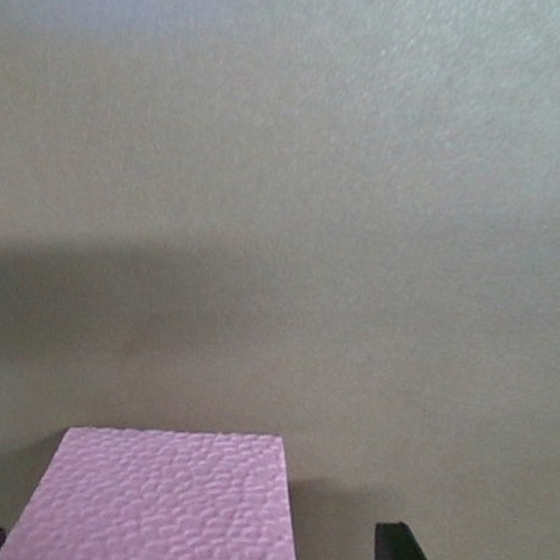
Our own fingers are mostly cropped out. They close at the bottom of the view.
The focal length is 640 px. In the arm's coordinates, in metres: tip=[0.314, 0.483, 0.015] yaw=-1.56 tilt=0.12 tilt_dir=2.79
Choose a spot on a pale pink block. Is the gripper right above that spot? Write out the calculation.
Pale pink block: pixel (158, 526)
Spot straight below the gripper: (193, 537)
Error right in the picture ≈ -0.005 m
Error up in the picture ≈ 0.018 m
Picture right, in the arm's axes = (cos(yaw), sin(yaw)) = (cos(-1.56), sin(-1.56)) = (0.011, -1.000)
Picture up, in the arm's axes = (-sin(yaw), cos(yaw)) = (1.000, 0.011)
Move = error right × picture right + error up × picture up = -0.005 × (0.011, -1.000) + 0.018 × (1.000, 0.011) = (0.018, 0.005) m
Target = tip + move = (0.314, 0.483) + (0.018, 0.005) = (0.332, 0.488) m
Distance to move = √(0.018² + 0.005²) = 0.019 m
Lined up (within 0.02 m)? 0.019 < 0.02, so yes
